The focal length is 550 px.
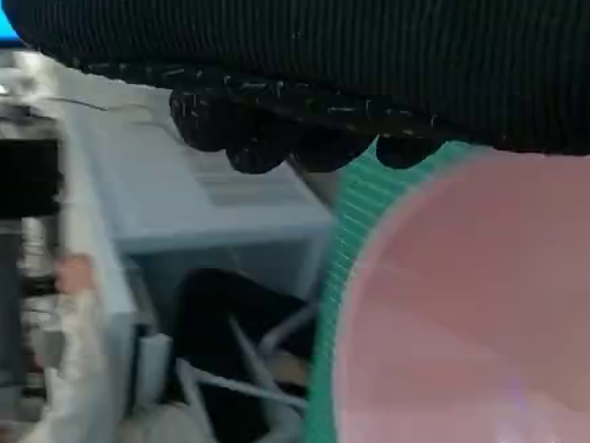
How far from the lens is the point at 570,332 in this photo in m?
0.18

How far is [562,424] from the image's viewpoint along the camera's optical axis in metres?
0.20

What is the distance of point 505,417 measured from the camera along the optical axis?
0.664 ft

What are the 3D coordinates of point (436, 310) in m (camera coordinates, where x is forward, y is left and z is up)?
(0.198, -0.050, -0.032)

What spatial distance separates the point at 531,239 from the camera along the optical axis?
0.18 m

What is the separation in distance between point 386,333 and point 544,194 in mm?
73

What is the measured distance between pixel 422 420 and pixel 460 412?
14 mm

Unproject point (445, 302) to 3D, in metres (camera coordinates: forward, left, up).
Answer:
(0.197, -0.053, -0.029)

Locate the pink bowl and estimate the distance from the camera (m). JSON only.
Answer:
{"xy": [516, 373], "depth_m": 0.199}

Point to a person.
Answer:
[31,440]

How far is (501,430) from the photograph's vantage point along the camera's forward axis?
0.20 meters

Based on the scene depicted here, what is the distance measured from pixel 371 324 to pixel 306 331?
1147mm

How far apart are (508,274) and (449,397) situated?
0.174 ft

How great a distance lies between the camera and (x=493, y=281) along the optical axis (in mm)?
188

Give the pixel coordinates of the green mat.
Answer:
(347, 240)

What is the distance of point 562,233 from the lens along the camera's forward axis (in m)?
0.17

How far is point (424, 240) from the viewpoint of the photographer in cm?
18.5
